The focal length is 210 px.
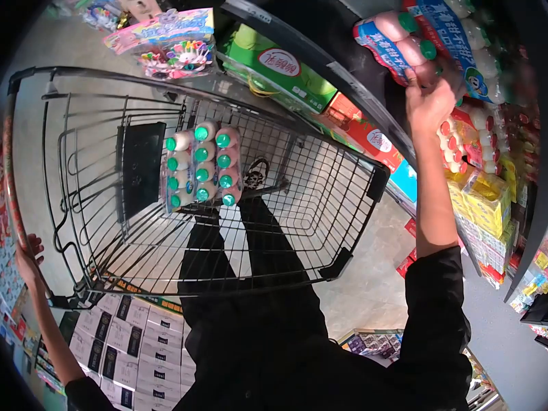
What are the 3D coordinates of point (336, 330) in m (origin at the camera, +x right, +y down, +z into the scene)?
(0.614, 1.289, 1.828)

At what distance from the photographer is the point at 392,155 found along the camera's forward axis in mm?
633

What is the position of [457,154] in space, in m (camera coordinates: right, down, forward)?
(0.386, -0.112, 0.311)

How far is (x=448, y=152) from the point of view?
328 millimetres

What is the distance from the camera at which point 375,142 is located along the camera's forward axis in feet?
1.965

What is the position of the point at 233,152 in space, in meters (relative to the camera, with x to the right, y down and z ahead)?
(-0.103, -0.132, 0.517)

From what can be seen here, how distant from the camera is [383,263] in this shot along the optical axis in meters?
1.592

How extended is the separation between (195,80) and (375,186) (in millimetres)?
898

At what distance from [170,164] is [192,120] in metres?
0.202

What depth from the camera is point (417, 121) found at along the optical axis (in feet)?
0.788

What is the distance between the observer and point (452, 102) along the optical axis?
0.642 feet

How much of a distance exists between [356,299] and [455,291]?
1.816 metres

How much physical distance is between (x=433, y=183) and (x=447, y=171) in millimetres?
263

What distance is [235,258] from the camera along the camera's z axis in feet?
3.614

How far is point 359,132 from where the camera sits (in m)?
0.578

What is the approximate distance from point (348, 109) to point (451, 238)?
467 mm

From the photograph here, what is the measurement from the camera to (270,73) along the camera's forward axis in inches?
19.07
